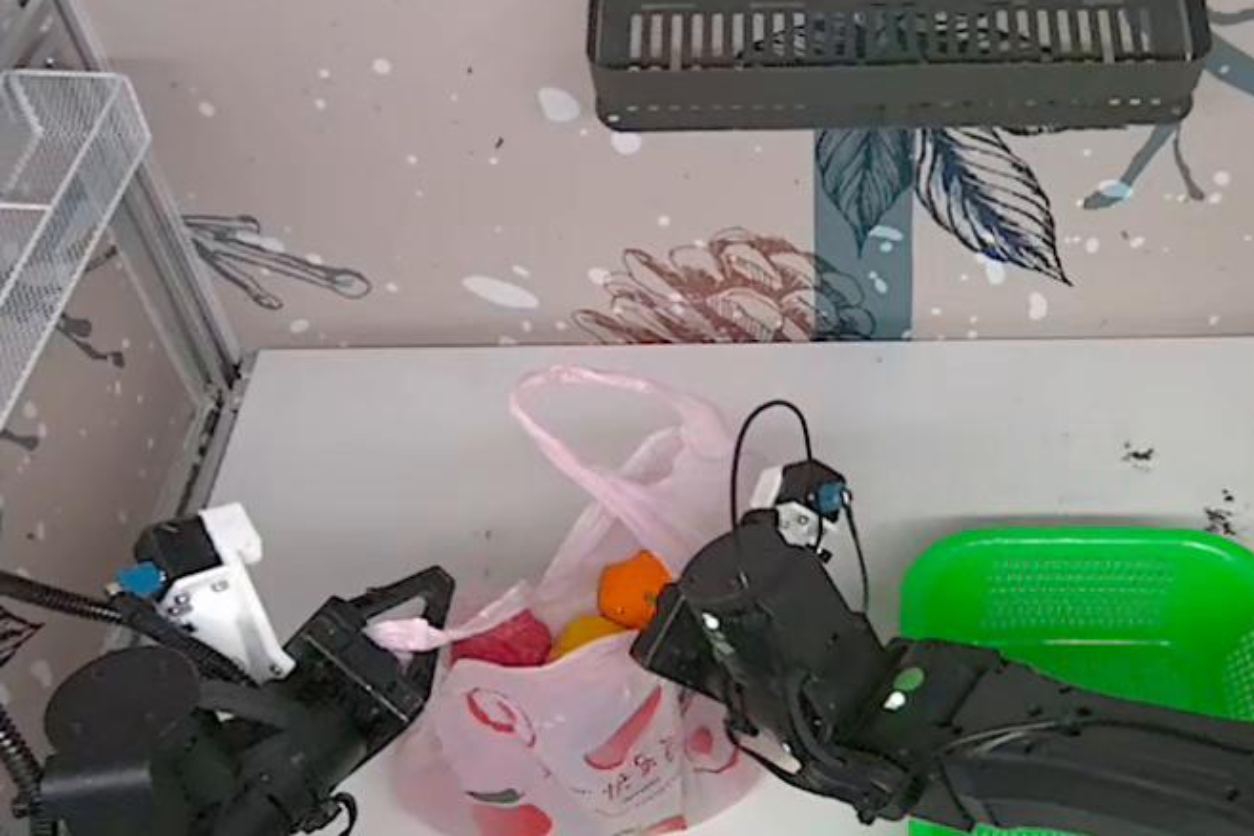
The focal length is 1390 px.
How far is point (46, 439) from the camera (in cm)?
103.7
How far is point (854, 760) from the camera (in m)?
0.649
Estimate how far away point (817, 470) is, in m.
0.810
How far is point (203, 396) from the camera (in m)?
1.292
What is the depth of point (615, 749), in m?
0.828
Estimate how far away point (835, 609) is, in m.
0.673
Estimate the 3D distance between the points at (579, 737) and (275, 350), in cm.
63.6
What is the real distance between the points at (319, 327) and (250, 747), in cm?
74.3
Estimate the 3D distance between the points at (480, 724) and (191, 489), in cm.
56.2
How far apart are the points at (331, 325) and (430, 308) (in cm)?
9.7
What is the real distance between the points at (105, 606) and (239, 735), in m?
0.089
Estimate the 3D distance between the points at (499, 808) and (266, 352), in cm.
60.7
